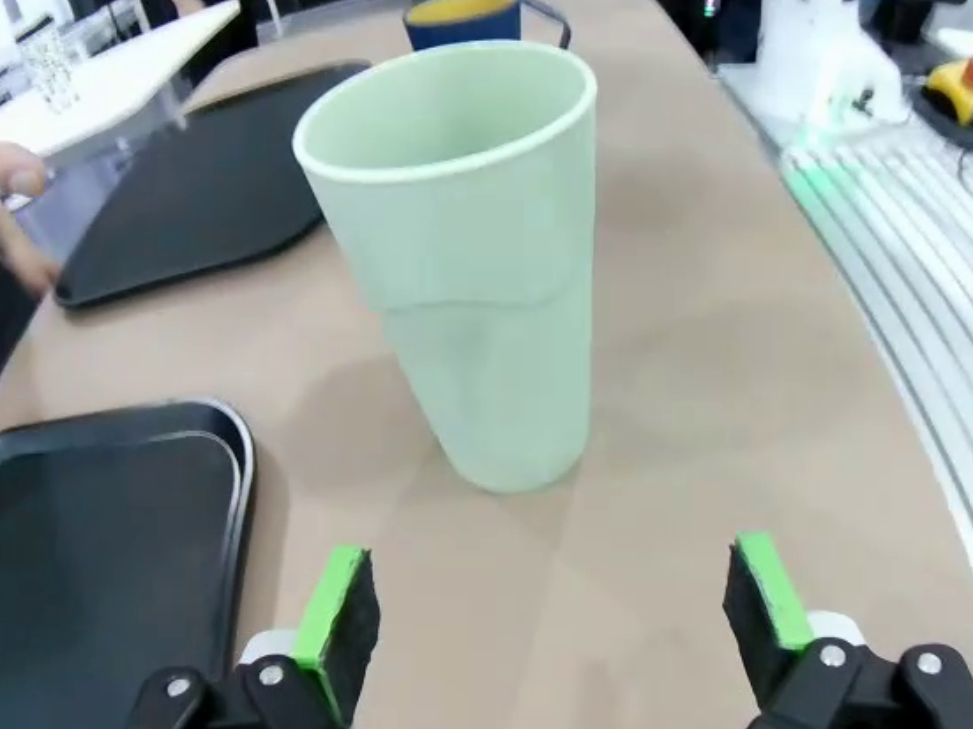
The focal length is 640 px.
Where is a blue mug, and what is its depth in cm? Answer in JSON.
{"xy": [475, 23], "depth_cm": 34.8}
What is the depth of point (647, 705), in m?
0.203
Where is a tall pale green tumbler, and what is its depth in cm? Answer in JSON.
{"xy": [479, 262], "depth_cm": 16.3}
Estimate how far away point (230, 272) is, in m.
0.397
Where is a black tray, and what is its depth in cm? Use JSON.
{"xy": [119, 514], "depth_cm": 27.1}
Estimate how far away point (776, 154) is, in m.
0.688
